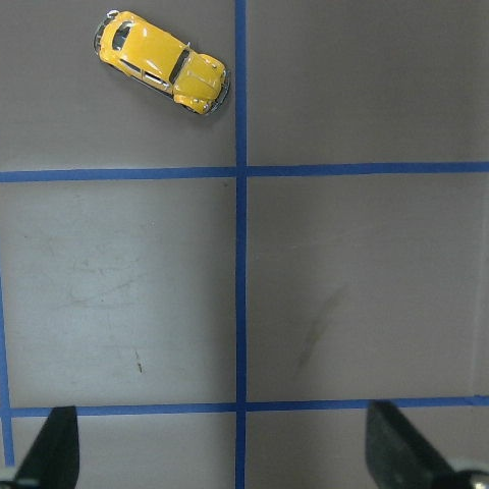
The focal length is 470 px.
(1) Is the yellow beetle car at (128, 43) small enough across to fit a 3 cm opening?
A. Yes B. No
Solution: B. No
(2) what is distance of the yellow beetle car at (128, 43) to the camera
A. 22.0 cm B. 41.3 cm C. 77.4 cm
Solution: B. 41.3 cm
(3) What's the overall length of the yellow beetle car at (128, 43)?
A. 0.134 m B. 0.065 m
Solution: A. 0.134 m
